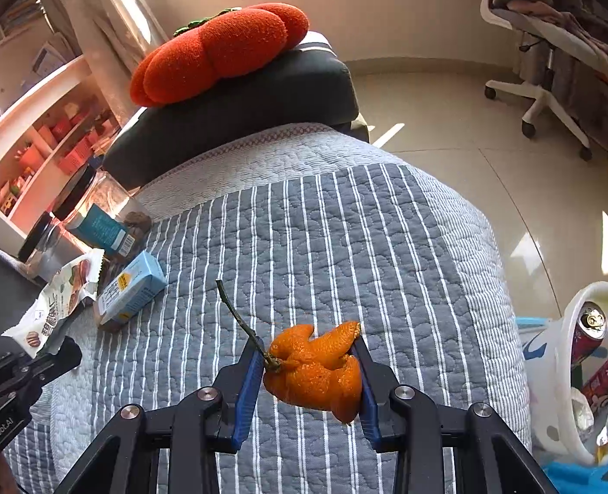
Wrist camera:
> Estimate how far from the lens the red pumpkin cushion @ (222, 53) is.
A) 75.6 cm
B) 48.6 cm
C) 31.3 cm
C
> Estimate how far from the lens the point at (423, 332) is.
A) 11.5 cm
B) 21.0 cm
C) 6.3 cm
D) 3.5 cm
B
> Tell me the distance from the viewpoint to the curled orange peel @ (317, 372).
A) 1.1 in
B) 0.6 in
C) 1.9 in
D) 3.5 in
D
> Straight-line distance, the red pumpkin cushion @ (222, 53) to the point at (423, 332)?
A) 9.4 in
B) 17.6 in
B
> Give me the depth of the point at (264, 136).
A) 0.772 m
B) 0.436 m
B
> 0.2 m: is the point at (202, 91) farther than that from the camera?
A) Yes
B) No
A
